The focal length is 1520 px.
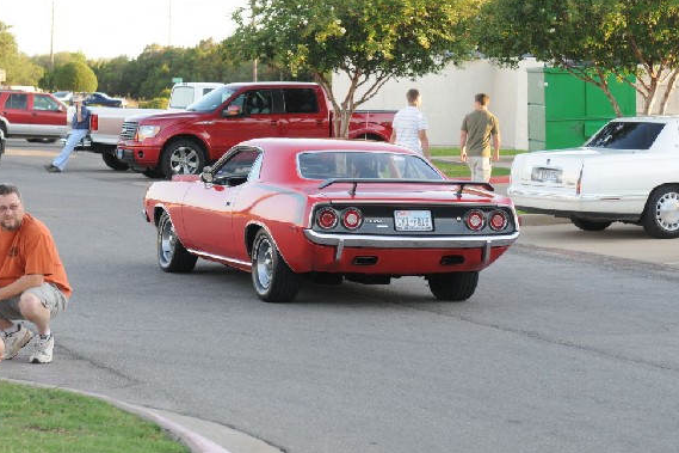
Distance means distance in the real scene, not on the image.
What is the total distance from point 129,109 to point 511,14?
12.7m

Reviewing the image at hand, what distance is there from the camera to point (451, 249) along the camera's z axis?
12.5 metres

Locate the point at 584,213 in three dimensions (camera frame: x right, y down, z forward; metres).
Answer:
(3.05, -0.16, 18.92)

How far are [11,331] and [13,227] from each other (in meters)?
0.71

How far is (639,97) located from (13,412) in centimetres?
3248

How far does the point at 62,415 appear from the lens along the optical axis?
7.75 m

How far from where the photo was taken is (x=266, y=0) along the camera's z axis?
34217 millimetres

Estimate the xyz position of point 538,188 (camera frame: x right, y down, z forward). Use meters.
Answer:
(2.57, -0.49, 19.56)

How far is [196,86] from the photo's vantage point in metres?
36.3

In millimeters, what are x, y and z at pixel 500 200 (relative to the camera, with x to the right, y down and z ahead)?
(1361, -222, 12834)

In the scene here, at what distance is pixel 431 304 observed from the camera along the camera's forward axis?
13.2m

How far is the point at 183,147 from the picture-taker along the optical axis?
30.8m

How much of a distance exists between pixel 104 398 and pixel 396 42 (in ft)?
88.9

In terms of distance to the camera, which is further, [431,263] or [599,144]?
[599,144]

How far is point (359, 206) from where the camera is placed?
12250mm

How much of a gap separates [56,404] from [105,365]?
1.80 m

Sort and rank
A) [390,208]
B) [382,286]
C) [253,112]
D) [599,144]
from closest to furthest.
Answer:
[390,208]
[382,286]
[599,144]
[253,112]

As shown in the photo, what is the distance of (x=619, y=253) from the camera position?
17.7 metres

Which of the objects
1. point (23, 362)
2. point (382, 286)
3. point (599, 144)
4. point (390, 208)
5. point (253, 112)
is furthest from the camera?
point (253, 112)

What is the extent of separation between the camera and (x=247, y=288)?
1397 cm

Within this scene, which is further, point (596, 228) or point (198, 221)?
point (596, 228)

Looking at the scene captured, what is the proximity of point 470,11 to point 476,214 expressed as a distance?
22.5m

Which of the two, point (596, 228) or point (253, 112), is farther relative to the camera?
point (253, 112)
